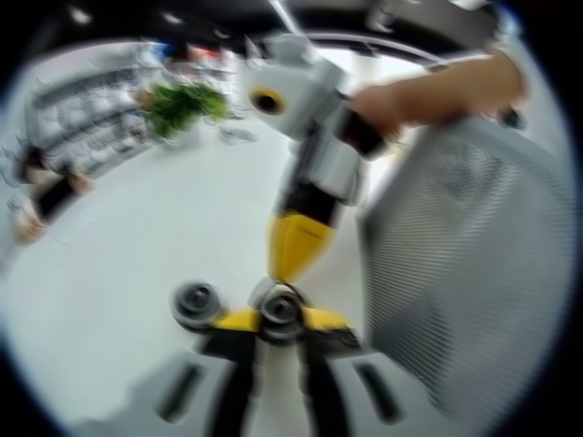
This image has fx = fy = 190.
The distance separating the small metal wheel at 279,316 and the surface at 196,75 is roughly 428.9 centimetres.
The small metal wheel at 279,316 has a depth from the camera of 12.1 centimetres.
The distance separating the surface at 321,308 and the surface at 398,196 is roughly 15.9 centimetres.
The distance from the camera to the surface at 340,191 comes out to 11.1 centimetres.
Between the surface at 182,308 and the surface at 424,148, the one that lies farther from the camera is the surface at 424,148.
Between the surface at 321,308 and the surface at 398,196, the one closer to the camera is the surface at 321,308.
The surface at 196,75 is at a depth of 265.9 centimetres.
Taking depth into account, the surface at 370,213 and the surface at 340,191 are 15.9 centimetres apart.
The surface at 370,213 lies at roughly 24.8 centimetres from the camera.
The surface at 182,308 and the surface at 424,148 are 29.5 centimetres apart.
